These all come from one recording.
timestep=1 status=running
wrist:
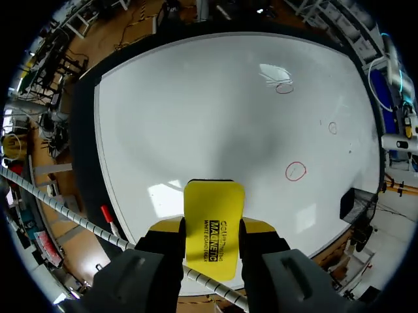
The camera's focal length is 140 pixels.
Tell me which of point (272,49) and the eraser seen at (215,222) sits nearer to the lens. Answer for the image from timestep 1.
eraser seen at (215,222)
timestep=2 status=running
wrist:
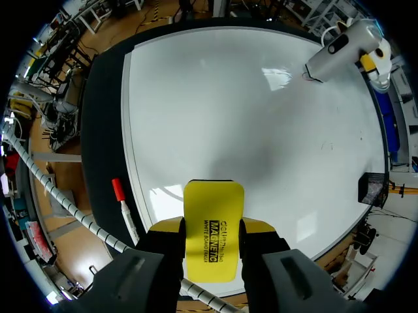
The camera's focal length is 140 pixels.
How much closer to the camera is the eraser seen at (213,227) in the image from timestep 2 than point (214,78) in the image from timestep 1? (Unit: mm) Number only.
108
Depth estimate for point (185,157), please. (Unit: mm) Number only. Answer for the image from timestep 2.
193
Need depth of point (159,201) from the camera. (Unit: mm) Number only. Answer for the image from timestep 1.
213
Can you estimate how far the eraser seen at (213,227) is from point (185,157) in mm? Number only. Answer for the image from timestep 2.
117
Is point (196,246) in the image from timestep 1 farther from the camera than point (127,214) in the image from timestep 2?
No.
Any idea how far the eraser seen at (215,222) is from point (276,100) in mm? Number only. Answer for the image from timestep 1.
222
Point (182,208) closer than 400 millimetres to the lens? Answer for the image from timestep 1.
Yes.
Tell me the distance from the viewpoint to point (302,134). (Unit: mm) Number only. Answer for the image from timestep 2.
201
